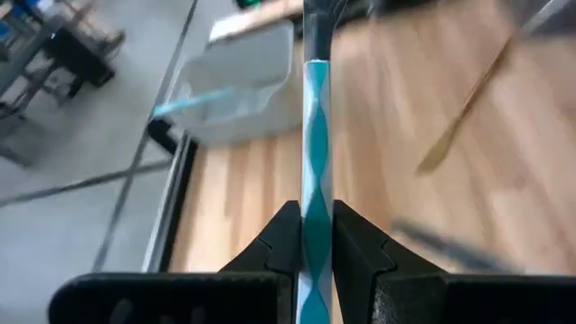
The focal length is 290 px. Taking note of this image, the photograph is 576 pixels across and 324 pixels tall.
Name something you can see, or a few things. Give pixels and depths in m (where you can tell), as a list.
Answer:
- clear plastic tray (236, 85)
- blue-and-white striped handled utensil (315, 154): 0.091 m

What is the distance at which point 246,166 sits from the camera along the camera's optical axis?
1.320ft

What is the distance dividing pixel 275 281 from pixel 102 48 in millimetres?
4239

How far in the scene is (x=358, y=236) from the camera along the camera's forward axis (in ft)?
0.246

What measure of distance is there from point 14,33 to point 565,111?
13.608ft

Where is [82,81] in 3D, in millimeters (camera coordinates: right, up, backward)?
(-2176, 858, -3100)

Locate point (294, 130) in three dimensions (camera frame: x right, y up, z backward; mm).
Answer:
(9, 42, -401)

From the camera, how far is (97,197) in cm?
204.1

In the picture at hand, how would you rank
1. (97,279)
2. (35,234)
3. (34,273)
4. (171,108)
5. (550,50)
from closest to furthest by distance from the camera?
(97,279) → (550,50) → (171,108) → (34,273) → (35,234)

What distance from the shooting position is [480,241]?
24.7 centimetres

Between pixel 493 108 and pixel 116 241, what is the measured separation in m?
1.964

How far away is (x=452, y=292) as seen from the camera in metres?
0.038

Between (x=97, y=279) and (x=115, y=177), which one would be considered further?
(x=115, y=177)

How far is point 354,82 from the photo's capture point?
0.402 m

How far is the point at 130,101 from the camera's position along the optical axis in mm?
2555

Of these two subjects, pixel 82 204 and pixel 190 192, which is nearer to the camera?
pixel 190 192

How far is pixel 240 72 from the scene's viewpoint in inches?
18.45

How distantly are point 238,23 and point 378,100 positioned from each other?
14.83 inches
